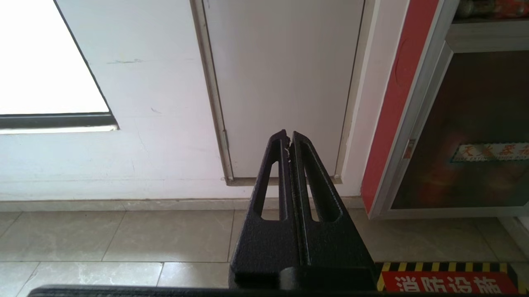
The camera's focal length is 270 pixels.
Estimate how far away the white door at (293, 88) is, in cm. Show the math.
Actual span ≈ 49.4 cm
Edge pixels: (218, 88), (348, 88)
Span in pixels = 348 - 218 = 130 px
Distance = focal length × actual span / span in pixels = 270 × 49.4 / 130 = 102.6 cm
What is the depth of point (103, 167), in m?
1.30
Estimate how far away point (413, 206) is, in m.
1.12
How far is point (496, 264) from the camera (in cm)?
113.0
